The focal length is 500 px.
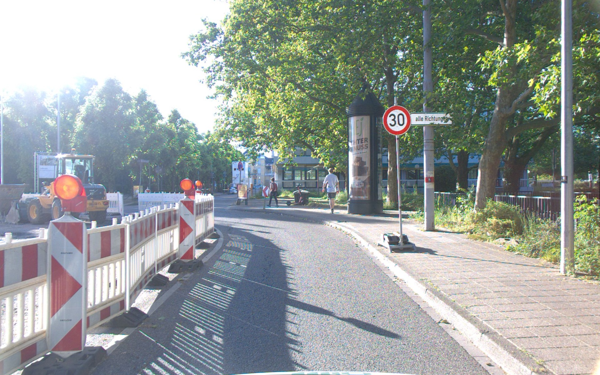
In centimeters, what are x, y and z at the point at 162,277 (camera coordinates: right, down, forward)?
(-213, 134, 757)

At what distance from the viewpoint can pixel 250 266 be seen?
361 inches

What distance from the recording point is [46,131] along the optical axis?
41.0 metres

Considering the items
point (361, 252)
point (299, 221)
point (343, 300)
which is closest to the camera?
point (343, 300)

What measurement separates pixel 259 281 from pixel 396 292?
2111 millimetres

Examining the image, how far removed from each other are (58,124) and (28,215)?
20.9m

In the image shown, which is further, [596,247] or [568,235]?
[596,247]

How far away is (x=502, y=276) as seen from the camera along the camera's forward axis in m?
7.23

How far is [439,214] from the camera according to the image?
15.8 meters

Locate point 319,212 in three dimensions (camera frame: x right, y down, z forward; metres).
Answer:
(0.65, 1.17, 22.38)

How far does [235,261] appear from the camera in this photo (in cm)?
975

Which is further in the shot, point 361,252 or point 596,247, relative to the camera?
point 361,252

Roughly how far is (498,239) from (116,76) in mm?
35703

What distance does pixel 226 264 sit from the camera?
9.34 metres

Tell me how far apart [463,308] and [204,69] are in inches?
737

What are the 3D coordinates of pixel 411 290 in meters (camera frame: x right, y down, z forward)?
(1.52, 1.45, 7.23)

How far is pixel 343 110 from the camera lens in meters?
24.2

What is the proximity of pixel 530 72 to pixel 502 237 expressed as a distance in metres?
3.50

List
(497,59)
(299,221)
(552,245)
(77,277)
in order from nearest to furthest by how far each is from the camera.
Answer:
1. (77,277)
2. (552,245)
3. (497,59)
4. (299,221)

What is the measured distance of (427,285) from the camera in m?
7.00

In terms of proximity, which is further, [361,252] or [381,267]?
[361,252]

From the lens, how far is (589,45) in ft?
29.5

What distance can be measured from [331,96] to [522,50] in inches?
726
